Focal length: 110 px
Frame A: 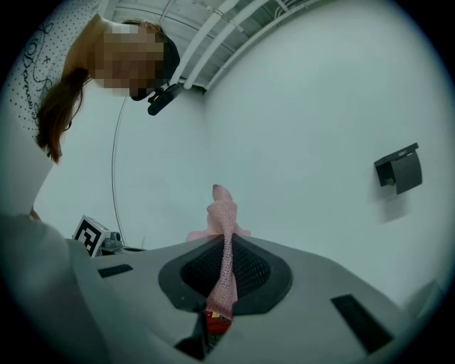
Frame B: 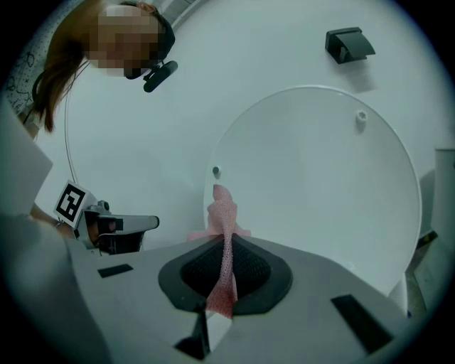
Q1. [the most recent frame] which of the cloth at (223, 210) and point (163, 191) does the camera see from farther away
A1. point (163, 191)

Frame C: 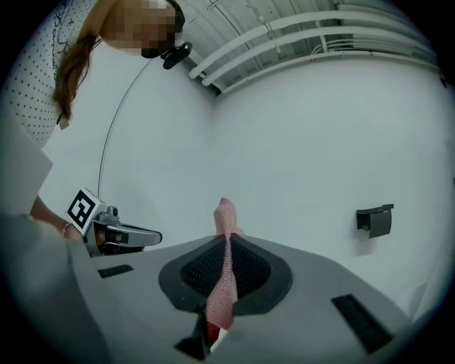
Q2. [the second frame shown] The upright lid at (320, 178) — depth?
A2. 0.12 m

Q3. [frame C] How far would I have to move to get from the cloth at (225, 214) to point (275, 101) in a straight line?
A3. 1.01 m

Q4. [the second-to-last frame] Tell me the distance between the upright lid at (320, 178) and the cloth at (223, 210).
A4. 0.13 m

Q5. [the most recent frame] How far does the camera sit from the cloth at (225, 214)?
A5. 0.12 m

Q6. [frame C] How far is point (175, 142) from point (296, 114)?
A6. 0.90 m

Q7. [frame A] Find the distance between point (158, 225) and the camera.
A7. 0.59 m

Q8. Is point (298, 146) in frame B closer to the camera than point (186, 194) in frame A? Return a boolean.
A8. true

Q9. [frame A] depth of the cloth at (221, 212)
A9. 0.12 m

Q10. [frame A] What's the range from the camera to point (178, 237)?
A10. 0.64 m

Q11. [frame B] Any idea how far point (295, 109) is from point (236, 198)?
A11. 0.17 m

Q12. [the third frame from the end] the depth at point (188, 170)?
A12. 0.84 m

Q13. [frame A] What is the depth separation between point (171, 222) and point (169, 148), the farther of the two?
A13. 0.13 m

